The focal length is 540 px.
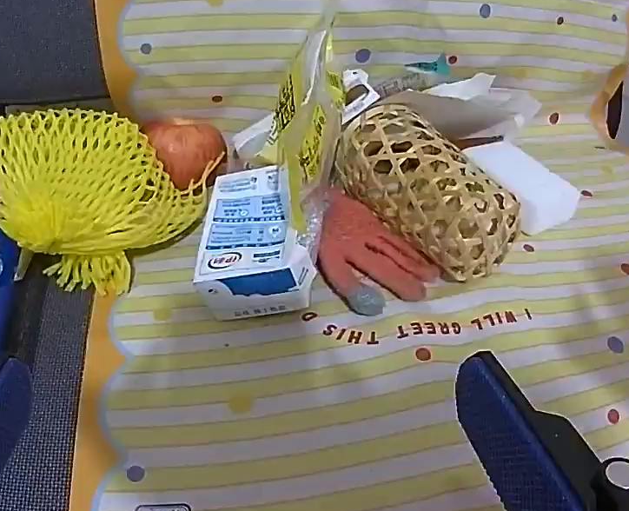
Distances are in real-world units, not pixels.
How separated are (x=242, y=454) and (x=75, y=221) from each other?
167 millimetres

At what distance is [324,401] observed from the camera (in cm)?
29.7

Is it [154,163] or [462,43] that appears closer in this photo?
[154,163]

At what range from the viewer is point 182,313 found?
0.348 metres

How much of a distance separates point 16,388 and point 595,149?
625 mm

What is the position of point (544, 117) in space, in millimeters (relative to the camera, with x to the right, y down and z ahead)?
(273, -154, 573)

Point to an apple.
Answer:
(185, 149)

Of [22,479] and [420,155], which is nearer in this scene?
[22,479]

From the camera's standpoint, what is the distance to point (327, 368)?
313 millimetres

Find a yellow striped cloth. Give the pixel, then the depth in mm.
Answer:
[324,419], 289 mm

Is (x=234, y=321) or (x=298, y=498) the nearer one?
(x=298, y=498)

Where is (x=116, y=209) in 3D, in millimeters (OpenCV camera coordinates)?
(-126, -29, 325)

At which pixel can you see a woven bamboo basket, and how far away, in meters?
(428, 193), 0.347 meters

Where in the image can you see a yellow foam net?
[81, 193]

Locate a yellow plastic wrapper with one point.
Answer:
[307, 123]

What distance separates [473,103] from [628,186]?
208 millimetres

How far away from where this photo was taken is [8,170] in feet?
1.065

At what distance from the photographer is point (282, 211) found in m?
0.356

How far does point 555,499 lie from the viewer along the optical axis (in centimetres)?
7.4

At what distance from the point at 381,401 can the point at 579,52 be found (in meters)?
0.450

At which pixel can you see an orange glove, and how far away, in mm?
[367, 258], 362 mm

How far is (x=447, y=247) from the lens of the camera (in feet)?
1.101

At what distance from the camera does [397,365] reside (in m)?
0.312
